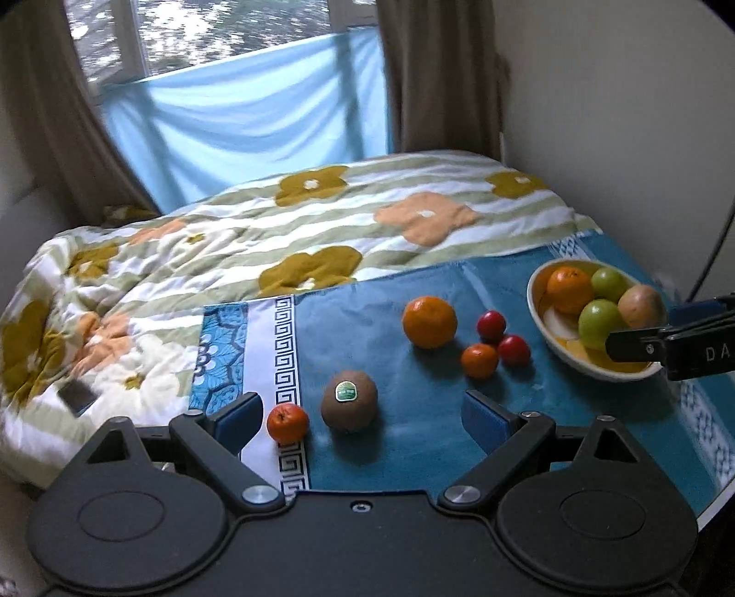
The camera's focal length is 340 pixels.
- Which is farther away in this picture, the sticker or the spot at (406, 373)?
- the spot at (406, 373)
- Point to a small red-orange fruit, then give the depth in cm.
- (286, 423), 28.6 cm
- Locate a small mandarin and estimate the distance from the camera (cm).
- (480, 360), 31.2 cm
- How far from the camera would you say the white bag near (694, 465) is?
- not visible
- Tell me the distance between the camera and the spot at (157, 506).
- 5.0 cm
